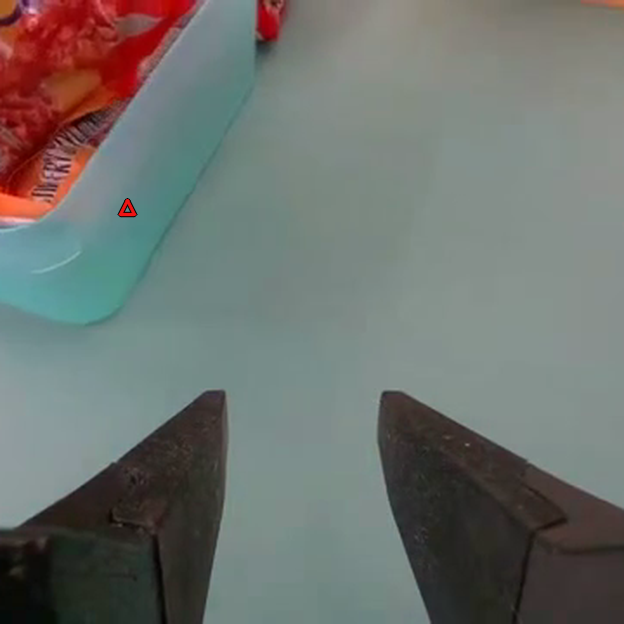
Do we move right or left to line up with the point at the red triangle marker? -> left
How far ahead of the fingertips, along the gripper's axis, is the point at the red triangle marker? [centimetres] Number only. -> 10.4
